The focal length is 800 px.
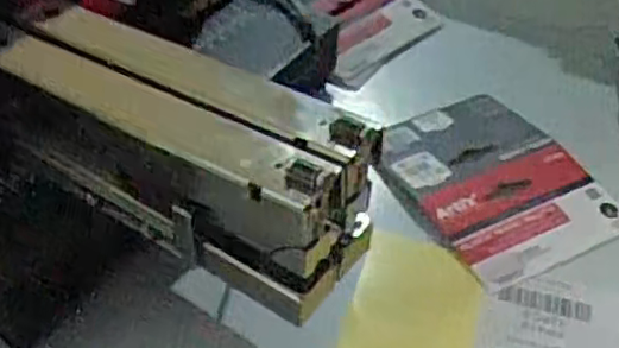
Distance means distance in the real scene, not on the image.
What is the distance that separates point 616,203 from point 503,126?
0.261ft

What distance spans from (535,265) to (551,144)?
0.302 ft

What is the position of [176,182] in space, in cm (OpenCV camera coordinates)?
(-5.5, 0.3, 33.2)

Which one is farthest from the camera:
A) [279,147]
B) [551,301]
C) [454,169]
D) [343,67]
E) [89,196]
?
[343,67]

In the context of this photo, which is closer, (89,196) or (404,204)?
(89,196)

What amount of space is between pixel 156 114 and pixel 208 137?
0.093 feet

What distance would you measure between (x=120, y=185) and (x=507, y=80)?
0.278m

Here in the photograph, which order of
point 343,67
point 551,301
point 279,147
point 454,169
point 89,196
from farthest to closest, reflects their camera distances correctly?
point 343,67 → point 454,169 → point 551,301 → point 89,196 → point 279,147

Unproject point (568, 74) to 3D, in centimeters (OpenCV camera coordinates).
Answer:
(16.7, -6.4, 52.7)

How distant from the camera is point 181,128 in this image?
30.7 cm

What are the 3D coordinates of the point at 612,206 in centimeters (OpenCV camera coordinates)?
(16.4, 1.7, 44.2)

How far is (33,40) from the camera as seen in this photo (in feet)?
1.163

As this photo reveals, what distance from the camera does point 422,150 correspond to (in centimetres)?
46.5

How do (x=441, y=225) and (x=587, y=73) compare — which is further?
(x=587, y=73)

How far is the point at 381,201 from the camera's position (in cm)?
43.1

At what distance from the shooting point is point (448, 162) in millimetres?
461

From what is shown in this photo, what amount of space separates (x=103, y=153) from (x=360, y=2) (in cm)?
26.1

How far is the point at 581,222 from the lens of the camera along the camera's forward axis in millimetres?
431

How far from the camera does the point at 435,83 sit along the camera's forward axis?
525mm

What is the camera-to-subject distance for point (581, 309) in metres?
0.395

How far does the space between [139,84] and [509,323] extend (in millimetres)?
205

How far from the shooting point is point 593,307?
39.7 centimetres
